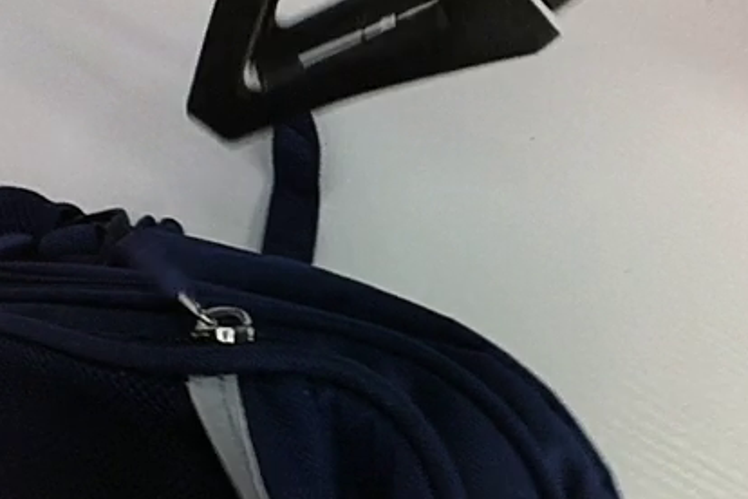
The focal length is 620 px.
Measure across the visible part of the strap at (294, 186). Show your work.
Actual span ≈ 2.2 cm
Edge pixels: (274, 184), (319, 189)
Apparent span = √((319 − 274)² + (189 − 184)²) = 45 px
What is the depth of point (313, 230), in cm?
27.2
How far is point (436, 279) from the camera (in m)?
0.268
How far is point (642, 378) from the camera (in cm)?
25.1
